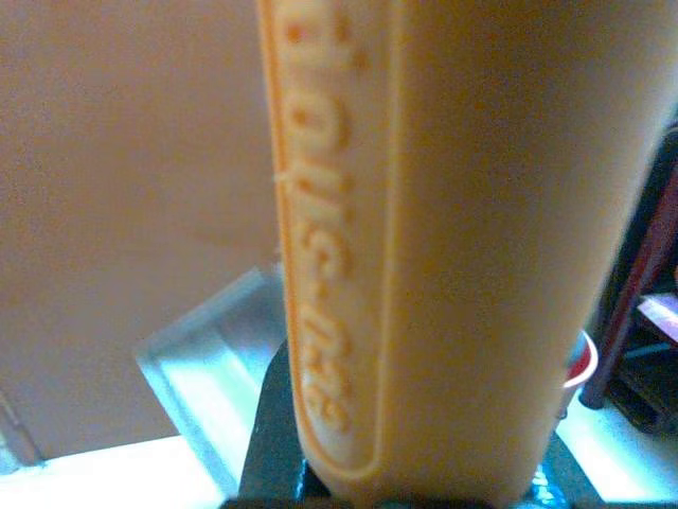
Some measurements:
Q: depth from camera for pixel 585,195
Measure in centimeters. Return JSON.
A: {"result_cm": 5}
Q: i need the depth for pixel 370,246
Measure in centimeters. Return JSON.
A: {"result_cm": 5}
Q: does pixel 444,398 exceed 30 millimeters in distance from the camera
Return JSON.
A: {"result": true}
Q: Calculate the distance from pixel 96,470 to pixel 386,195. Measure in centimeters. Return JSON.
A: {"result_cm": 102}
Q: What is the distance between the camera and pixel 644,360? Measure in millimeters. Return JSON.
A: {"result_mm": 871}
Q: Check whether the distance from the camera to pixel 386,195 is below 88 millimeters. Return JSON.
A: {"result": true}
